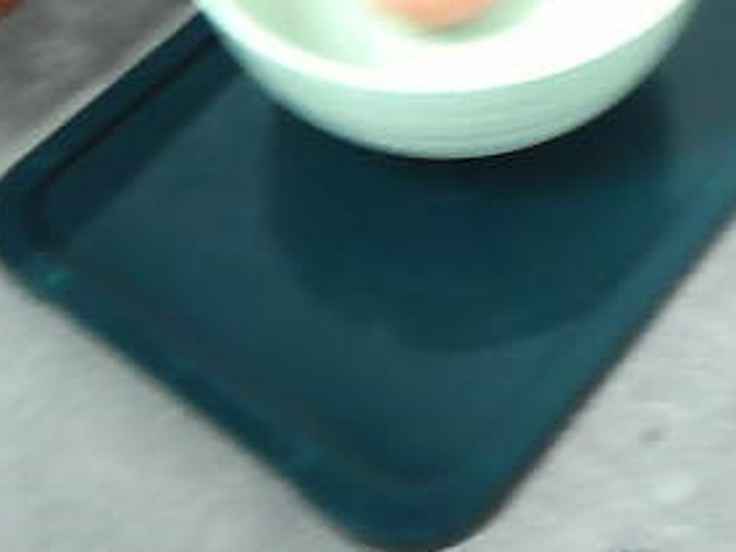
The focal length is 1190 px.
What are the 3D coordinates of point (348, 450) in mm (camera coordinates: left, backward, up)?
(5, -278, -41)

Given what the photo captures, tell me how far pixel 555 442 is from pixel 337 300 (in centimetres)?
6.6

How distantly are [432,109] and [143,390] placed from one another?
10.1cm

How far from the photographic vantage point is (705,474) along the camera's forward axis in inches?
10.60

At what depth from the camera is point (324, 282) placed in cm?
30.6

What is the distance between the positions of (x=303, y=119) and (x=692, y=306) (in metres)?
0.120

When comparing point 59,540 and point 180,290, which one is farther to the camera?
point 180,290

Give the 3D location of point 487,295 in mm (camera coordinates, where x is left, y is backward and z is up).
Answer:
(-30, -298, -5)

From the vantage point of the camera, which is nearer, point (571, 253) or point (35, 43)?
point (571, 253)

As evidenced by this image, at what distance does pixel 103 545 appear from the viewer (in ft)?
0.910

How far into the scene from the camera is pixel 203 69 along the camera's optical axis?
351 mm

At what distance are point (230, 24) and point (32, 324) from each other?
9.5cm

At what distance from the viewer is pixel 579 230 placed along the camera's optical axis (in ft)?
1.003

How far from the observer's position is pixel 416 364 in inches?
11.39

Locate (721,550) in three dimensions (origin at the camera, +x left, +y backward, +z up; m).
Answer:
(-0.079, -0.259, -0.061)

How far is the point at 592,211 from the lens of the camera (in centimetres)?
30.8

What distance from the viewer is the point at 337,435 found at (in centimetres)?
28.1

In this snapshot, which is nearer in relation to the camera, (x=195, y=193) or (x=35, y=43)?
(x=195, y=193)

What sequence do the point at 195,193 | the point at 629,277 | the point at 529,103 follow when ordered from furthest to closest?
the point at 195,193, the point at 629,277, the point at 529,103

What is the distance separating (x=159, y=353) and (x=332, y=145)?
0.078 meters

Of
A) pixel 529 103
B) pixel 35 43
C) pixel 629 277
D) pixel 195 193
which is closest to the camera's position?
pixel 529 103

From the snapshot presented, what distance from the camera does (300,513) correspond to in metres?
0.275

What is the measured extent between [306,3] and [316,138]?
0.037m
